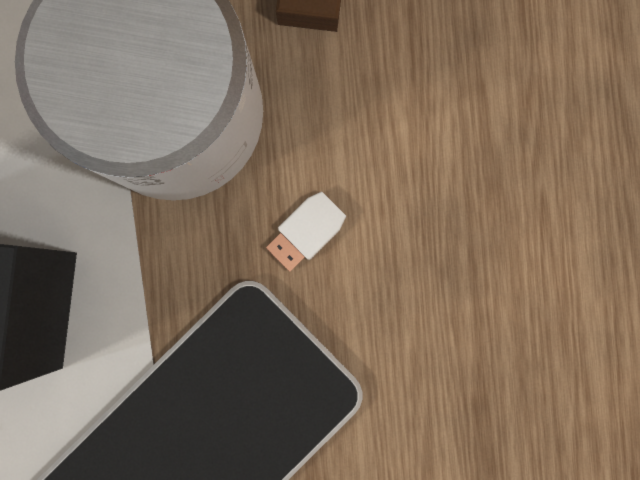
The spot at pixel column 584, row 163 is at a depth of 17.4 inches.
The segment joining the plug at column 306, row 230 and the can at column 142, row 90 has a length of 4.7 inches.
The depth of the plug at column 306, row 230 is 17.0 inches.
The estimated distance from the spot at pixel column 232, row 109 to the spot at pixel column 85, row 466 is 7.0 inches.
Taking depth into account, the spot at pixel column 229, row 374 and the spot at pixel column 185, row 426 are 1.1 inches apart.
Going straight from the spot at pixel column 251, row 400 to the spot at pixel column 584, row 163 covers 6.7 inches.
